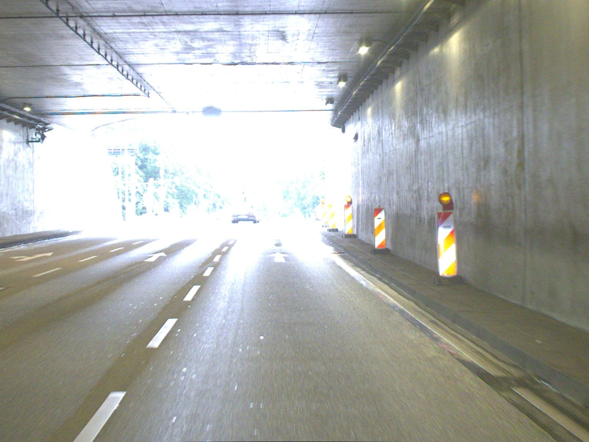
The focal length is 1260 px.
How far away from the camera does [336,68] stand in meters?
37.1

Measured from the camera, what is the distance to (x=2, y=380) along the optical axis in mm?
10548

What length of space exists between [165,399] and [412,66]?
20.0m

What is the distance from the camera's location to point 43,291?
64.6ft

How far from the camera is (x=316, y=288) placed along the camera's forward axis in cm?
2001

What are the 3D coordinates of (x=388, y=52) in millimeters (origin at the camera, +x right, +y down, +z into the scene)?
(2225, -3963, 29845)

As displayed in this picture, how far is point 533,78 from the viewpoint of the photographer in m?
15.5

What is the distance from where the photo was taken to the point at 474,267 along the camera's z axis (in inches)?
805

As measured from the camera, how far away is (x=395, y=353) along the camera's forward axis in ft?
39.0

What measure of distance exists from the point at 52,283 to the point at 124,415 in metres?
13.0

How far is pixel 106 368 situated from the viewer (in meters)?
11.1

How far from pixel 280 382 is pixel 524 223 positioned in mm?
7023

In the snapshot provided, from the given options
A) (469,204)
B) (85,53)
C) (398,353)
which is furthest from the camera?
(85,53)

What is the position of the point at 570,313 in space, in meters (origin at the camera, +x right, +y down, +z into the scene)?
(3.00, 1.00, 13.79)

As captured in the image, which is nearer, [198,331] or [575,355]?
[575,355]

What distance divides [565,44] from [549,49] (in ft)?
2.54

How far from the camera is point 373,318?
15271mm

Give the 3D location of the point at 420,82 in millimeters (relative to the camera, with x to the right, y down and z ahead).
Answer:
(2716, -2960, 27197)

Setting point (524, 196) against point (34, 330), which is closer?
point (34, 330)

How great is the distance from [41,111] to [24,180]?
16.3 ft

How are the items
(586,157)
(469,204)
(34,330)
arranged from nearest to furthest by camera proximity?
(586,157) → (34,330) → (469,204)

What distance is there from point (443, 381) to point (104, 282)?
12.2 meters
